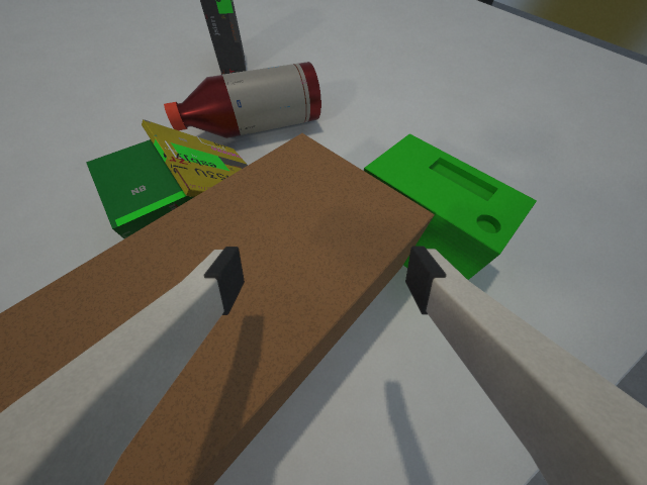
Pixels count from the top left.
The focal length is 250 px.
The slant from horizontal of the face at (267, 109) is 78 deg.
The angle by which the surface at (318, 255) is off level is 0 deg.
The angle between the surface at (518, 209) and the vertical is 90 deg.
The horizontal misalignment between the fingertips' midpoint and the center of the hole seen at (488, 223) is 4.9 in.
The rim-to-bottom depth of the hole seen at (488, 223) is 0.2 in.
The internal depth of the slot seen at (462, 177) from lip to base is 0.2 in.
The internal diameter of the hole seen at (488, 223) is 0.6 in.
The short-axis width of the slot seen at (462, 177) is 0.7 in.
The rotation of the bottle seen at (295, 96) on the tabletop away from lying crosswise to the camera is 21 deg.
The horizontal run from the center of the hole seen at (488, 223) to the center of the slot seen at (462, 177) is 1.7 in.
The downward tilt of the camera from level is 57 deg.
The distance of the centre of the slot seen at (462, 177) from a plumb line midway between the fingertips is 5.7 in.
